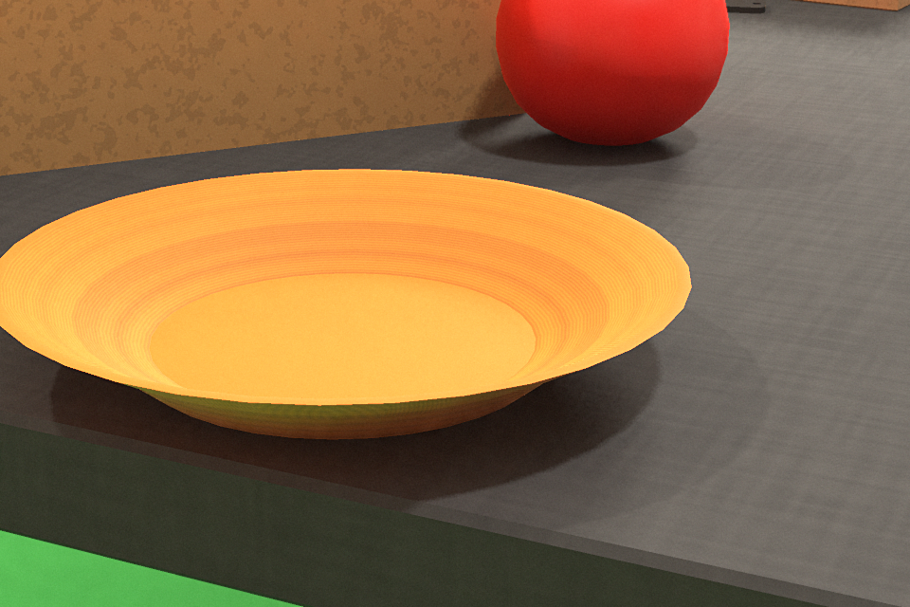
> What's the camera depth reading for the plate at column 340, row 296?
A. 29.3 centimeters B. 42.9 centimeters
B
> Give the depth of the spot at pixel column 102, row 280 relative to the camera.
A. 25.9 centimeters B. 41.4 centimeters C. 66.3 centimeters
B
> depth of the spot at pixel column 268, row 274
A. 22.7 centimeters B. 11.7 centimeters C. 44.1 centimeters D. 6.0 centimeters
C
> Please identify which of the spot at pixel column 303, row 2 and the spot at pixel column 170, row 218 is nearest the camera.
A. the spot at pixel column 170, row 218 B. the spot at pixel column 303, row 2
A
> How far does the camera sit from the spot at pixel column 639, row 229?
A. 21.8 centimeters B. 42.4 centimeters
B
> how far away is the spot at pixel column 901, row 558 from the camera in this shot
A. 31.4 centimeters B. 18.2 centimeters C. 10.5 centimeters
A
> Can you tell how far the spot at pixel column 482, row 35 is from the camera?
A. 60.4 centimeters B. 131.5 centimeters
A
